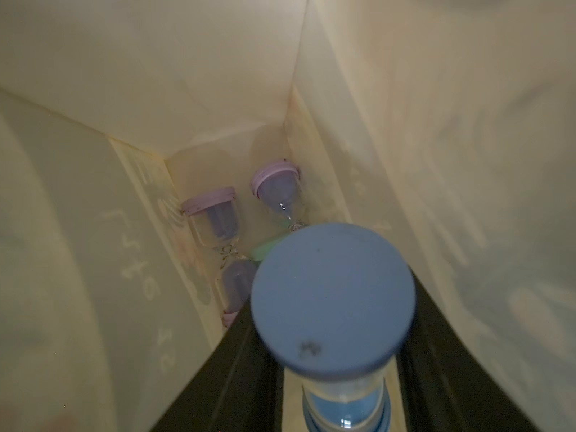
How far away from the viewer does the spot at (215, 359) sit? 2.4 inches
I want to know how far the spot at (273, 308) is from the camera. 2.7 inches
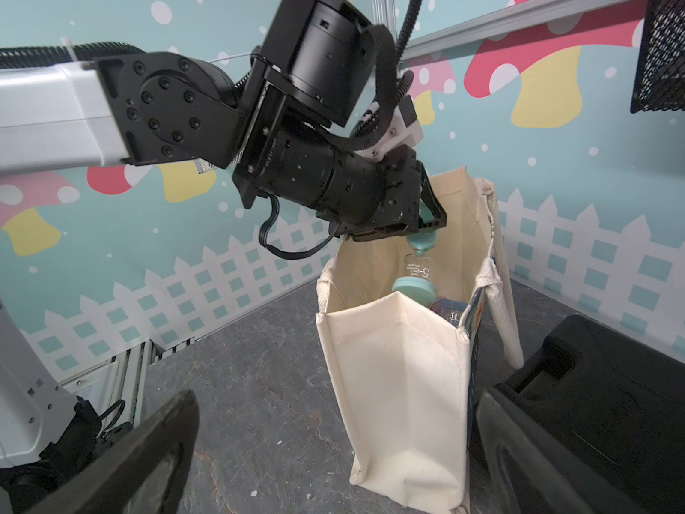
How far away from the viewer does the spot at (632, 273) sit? 17.5 inches
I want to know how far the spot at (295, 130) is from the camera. 7.8 inches
